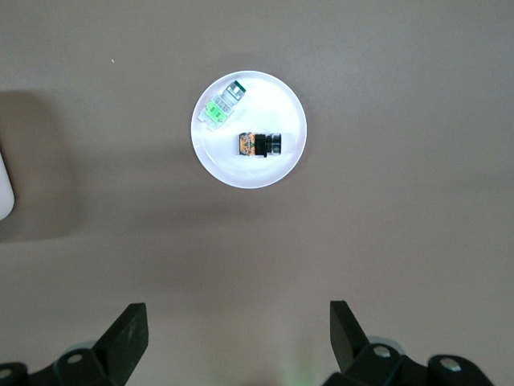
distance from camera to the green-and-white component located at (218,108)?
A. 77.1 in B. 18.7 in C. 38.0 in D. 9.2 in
B. 18.7 in
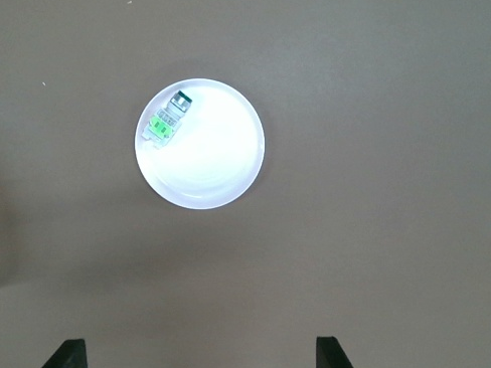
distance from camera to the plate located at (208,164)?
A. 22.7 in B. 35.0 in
A. 22.7 in
